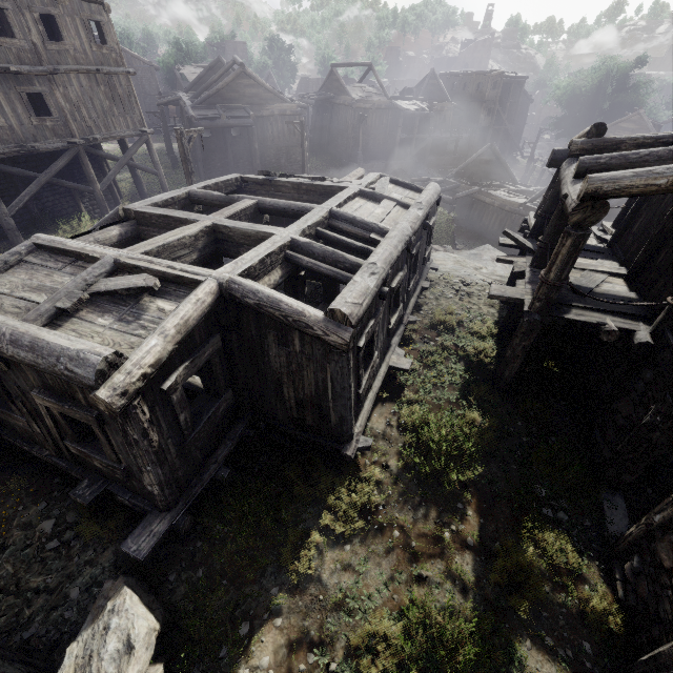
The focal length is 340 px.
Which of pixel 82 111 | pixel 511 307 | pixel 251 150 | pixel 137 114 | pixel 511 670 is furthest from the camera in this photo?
pixel 251 150

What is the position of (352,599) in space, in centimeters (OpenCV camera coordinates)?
(25, 403, 515)

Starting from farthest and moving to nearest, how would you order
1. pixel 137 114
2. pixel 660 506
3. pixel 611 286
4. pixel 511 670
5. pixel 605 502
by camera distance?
pixel 137 114
pixel 611 286
pixel 605 502
pixel 660 506
pixel 511 670

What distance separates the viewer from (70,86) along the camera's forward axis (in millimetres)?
16188

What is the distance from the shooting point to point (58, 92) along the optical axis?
15773 millimetres

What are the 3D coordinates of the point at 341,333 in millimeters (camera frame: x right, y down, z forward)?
(74, -41, 5262)

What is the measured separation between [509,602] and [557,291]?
553cm

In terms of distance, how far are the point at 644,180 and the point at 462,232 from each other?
2595 cm

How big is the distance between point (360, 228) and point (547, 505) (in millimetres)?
7327

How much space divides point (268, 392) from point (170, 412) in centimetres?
193

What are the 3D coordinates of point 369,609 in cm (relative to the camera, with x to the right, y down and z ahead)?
(49, 401, 494)

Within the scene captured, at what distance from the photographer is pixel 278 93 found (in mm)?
28422

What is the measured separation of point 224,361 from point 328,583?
4.07 m

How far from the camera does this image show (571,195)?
21.7 ft

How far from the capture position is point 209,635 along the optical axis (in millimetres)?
4559

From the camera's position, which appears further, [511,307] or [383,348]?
[511,307]

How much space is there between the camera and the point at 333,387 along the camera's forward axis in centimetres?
593

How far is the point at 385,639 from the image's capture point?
4.79 meters

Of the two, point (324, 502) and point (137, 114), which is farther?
point (137, 114)

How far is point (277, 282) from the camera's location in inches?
274

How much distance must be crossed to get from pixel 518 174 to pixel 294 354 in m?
52.6

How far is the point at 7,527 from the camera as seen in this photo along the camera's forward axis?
594 centimetres

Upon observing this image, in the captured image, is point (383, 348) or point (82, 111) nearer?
point (383, 348)
